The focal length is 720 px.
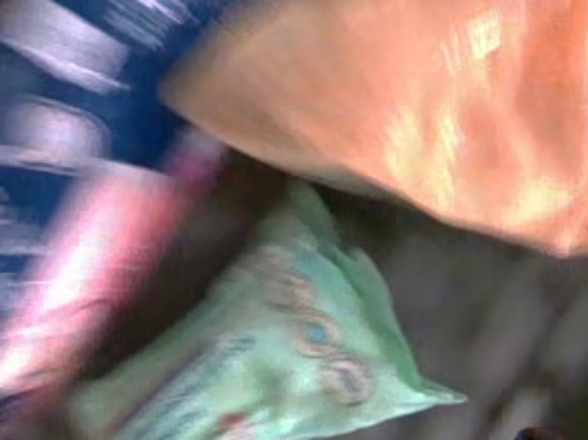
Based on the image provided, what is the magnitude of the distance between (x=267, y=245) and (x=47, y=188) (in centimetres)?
7.5

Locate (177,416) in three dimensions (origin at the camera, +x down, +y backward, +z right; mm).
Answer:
(58, -207, -34)

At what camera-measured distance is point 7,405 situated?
0.654 feet

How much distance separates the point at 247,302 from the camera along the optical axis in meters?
0.212

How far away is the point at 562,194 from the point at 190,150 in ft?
0.318

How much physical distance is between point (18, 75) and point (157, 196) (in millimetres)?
56

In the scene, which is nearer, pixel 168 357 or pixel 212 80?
pixel 212 80

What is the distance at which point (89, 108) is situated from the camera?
17.4 cm

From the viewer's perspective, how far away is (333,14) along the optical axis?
17.4 centimetres

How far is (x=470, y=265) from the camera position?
241 mm

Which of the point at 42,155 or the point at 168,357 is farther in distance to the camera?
the point at 168,357

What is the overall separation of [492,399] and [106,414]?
12.4 centimetres

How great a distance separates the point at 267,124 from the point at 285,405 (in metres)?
0.077

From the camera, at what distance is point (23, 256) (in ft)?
0.590

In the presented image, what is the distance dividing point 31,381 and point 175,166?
0.255ft

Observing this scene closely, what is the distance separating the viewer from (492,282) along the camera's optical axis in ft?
0.791

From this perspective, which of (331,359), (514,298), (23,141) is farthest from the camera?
(514,298)

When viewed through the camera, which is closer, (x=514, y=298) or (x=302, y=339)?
(x=302, y=339)

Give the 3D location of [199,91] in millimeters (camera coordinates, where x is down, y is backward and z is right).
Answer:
(-33, -184, -25)

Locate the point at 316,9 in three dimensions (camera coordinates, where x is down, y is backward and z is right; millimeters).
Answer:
(-50, -174, 5)

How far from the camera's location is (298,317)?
0.206 m

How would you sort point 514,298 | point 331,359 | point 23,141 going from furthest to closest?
point 514,298, point 331,359, point 23,141

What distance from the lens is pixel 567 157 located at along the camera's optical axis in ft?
0.628
